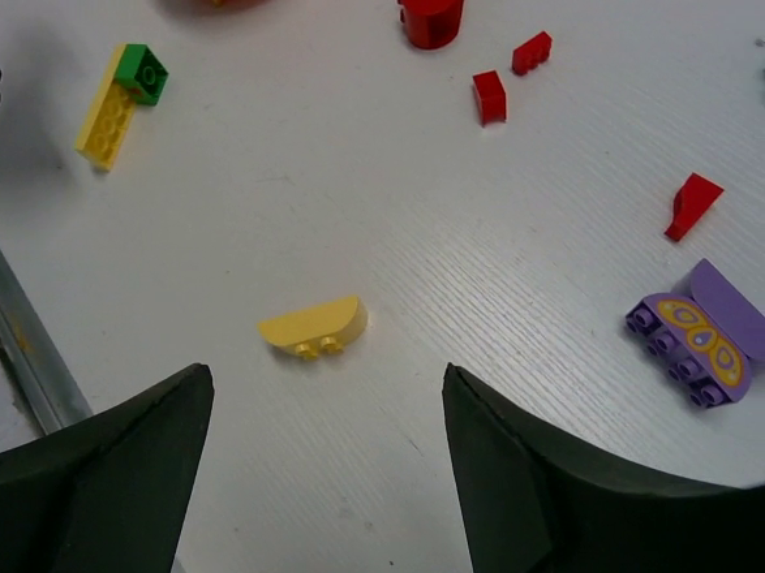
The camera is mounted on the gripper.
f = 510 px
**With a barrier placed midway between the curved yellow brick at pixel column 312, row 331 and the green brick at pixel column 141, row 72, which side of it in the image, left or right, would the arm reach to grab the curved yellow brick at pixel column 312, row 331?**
Right

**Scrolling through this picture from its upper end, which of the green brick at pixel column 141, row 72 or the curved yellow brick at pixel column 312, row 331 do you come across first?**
The green brick

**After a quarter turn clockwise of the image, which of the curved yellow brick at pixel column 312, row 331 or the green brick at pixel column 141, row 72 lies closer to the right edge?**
The green brick

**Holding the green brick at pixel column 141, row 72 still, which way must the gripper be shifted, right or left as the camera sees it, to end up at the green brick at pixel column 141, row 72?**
Left

